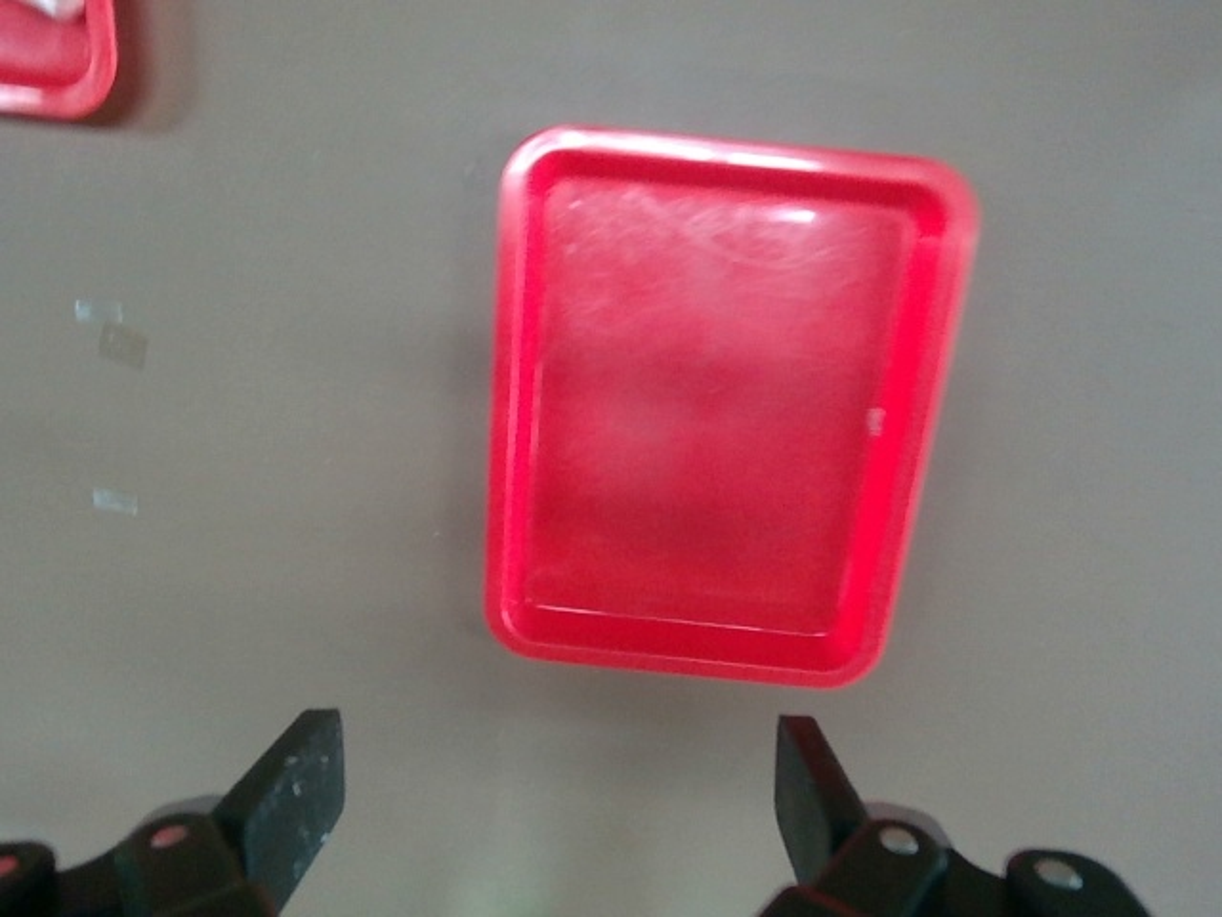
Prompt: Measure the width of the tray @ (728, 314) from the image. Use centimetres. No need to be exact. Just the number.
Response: 27

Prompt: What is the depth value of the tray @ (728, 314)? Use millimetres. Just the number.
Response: 458

